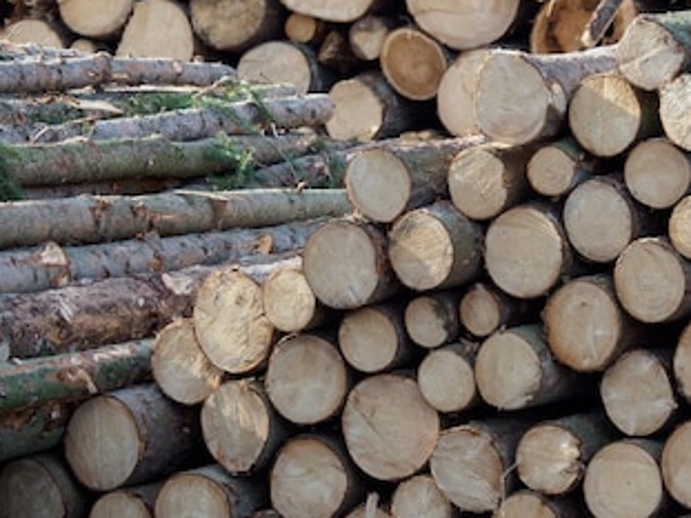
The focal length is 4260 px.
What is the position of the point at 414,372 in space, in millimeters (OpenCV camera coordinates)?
(185, 305, 11458)

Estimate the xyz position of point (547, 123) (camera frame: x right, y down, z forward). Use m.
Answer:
(0.52, -0.35, 10.99)

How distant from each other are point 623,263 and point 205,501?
1.58 metres

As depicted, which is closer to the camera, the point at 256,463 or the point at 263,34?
the point at 256,463

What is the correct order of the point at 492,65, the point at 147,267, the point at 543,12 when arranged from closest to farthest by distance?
1. the point at 492,65
2. the point at 147,267
3. the point at 543,12

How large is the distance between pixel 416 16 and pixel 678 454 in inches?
366

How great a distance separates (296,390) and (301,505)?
1.08ft

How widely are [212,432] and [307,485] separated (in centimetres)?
39

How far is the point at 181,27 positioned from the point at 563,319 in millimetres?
9716

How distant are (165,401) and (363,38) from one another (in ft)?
27.1

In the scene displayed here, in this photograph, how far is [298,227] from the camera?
15.3 meters

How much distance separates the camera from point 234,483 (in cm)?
1188

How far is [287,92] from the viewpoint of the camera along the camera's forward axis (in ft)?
58.2

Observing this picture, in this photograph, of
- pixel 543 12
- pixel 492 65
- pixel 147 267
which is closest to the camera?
pixel 492 65

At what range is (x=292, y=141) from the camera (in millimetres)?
16915

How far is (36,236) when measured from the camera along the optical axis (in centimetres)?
1316

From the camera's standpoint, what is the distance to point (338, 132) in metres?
20.5

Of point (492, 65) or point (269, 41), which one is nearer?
point (492, 65)

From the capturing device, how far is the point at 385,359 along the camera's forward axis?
11.4 m

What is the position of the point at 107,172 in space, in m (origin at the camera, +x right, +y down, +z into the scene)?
(-0.81, -0.29, 14.48)

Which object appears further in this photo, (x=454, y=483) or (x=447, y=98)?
(x=447, y=98)

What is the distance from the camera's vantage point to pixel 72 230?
1346cm

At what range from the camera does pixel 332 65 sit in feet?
68.6
